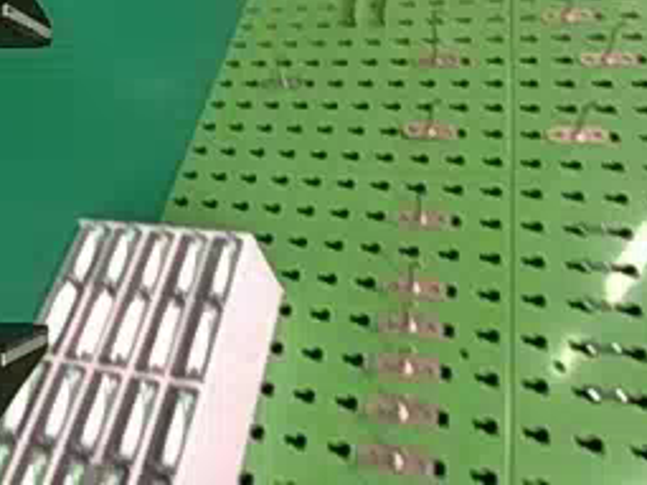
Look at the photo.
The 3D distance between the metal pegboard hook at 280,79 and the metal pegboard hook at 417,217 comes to 36 centimeters.
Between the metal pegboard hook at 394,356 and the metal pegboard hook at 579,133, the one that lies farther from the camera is the metal pegboard hook at 579,133.
